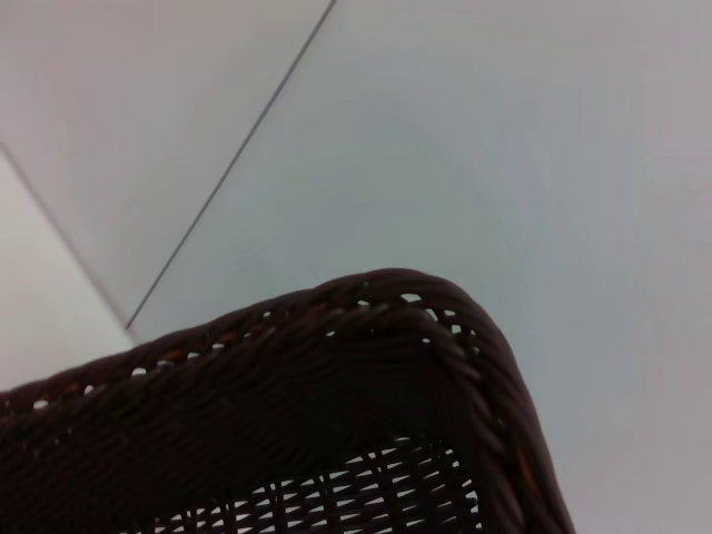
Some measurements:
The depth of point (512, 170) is 0.358 m.
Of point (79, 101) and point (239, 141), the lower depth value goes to point (239, 141).
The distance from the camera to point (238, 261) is 0.481 m.
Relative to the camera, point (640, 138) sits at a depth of 0.319 m.
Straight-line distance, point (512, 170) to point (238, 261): 0.214 m.
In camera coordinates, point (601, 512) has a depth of 0.349 m.
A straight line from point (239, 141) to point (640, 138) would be 0.263 m long.
